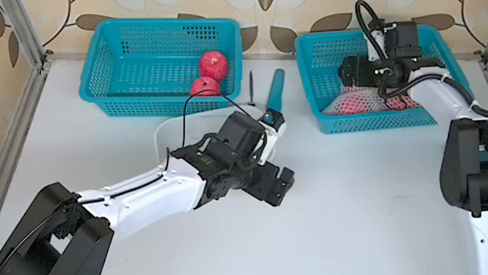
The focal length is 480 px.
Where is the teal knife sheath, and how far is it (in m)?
(278, 87), 1.172 m
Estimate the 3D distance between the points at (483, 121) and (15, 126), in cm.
101.3
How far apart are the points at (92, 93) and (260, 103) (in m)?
0.388
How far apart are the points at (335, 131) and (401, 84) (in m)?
0.244
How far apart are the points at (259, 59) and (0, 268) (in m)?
0.884
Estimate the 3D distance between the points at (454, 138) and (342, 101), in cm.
39.5
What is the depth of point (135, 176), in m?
0.576
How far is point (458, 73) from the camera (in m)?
1.061
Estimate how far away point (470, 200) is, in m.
0.661
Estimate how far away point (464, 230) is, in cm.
67.2
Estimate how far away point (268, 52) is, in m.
1.263
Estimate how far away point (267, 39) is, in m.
1.228
